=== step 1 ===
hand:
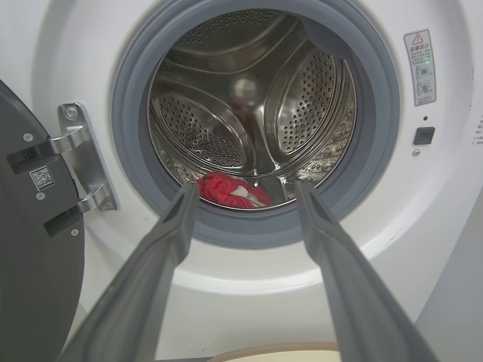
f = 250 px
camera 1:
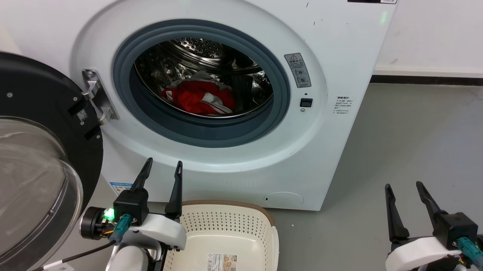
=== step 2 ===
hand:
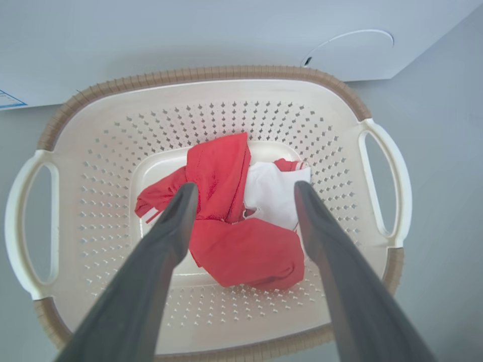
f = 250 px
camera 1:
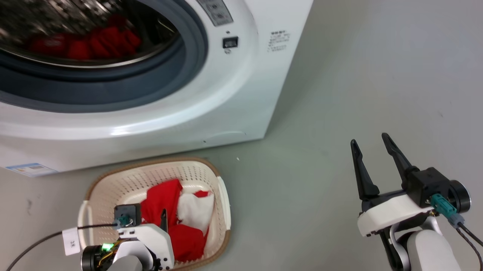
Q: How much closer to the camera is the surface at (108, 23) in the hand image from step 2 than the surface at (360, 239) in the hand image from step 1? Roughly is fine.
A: 0.16 metres
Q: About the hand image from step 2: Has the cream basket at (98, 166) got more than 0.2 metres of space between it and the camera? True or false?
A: true
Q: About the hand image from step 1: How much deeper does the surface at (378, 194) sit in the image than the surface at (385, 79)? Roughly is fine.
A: approximately 0.08 metres
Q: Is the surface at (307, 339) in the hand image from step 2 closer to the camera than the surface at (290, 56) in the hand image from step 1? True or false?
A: true
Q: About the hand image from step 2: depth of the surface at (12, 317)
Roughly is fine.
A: approximately 0.33 metres
